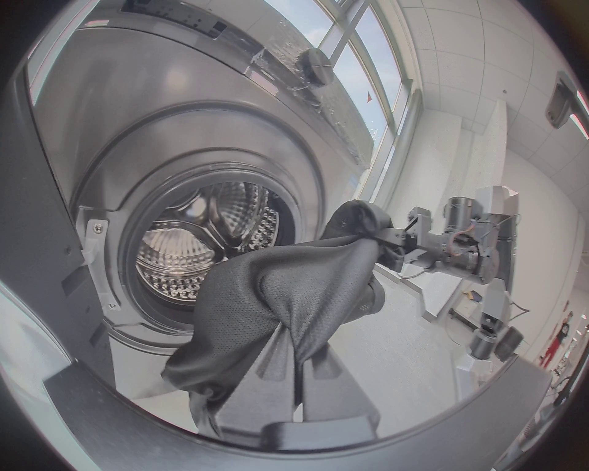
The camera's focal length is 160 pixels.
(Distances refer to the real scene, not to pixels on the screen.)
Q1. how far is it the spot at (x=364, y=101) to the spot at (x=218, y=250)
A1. The Euclidean distance from the spot at (x=364, y=101) to the spot at (x=218, y=250) measures 1663 millimetres.

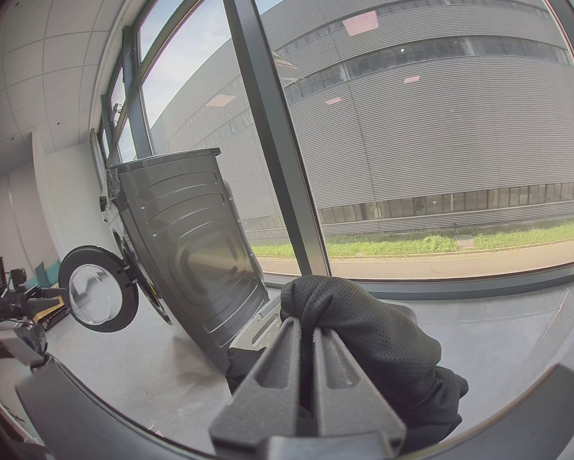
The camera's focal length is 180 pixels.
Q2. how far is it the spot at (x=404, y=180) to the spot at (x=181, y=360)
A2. The Euclidean distance from the spot at (x=404, y=180) to the spot at (x=181, y=360) measures 1325 millimetres.

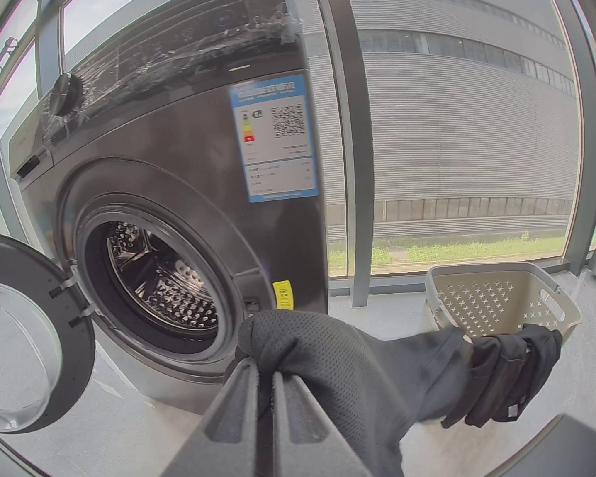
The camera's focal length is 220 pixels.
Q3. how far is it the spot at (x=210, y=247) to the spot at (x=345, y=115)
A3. The Euclidean distance from the spot at (x=210, y=247) to the spot at (x=345, y=115) measures 628 millimetres.

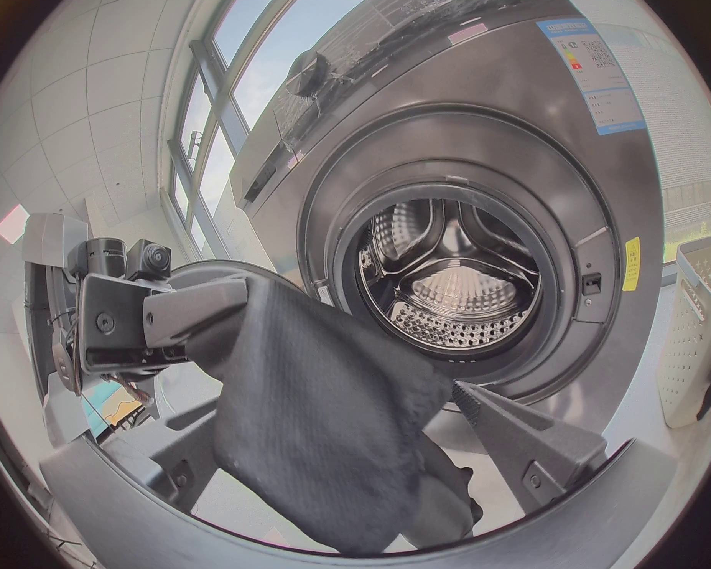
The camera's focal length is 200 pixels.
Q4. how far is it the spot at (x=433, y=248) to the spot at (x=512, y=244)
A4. The Euclidean distance from the spot at (x=433, y=248) to the spot at (x=512, y=244) measures 199 millimetres.

